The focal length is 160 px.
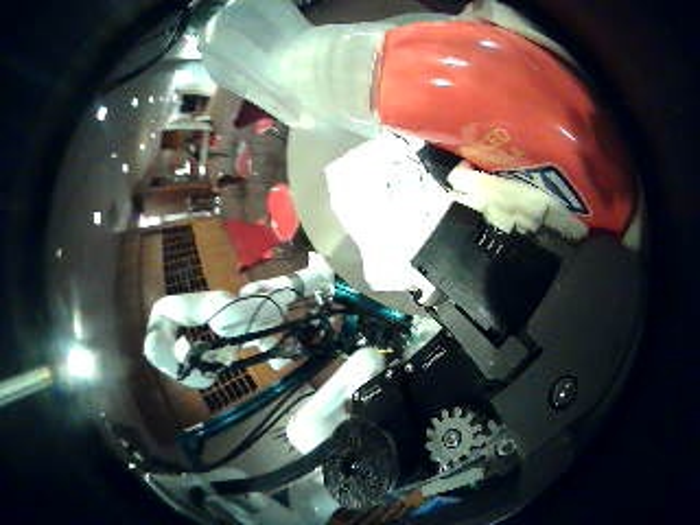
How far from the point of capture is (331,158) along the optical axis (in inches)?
17.78

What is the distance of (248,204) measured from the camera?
7.825ft

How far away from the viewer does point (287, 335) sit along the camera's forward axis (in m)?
0.389

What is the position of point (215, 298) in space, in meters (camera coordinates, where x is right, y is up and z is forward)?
(-0.321, -0.098, 0.332)

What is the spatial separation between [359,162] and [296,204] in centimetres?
29.9

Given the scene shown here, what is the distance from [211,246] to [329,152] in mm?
3979

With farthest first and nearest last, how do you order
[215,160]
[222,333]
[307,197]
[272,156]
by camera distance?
[215,160]
[272,156]
[307,197]
[222,333]

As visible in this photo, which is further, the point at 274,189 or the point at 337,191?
the point at 274,189

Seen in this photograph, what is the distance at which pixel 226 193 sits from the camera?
3.074 meters

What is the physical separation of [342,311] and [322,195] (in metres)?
0.401

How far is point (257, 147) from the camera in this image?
1.990 meters

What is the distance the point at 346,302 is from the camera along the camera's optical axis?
2.113ft

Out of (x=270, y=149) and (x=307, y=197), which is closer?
(x=307, y=197)

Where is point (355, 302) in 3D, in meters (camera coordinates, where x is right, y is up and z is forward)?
(0.029, -0.169, 0.617)

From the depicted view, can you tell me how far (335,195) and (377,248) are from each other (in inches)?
8.29

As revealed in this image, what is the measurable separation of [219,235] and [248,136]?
2368mm

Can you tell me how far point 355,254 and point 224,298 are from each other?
36.2 centimetres

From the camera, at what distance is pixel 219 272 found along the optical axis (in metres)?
2.853

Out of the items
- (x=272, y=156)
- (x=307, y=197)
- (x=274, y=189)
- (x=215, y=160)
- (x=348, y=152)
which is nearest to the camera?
(x=348, y=152)

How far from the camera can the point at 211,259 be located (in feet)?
9.514

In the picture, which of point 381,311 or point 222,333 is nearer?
point 222,333

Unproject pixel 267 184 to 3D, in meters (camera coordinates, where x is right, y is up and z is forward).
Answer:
(-1.031, 0.948, 1.923)

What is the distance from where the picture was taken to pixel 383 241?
1.091 feet
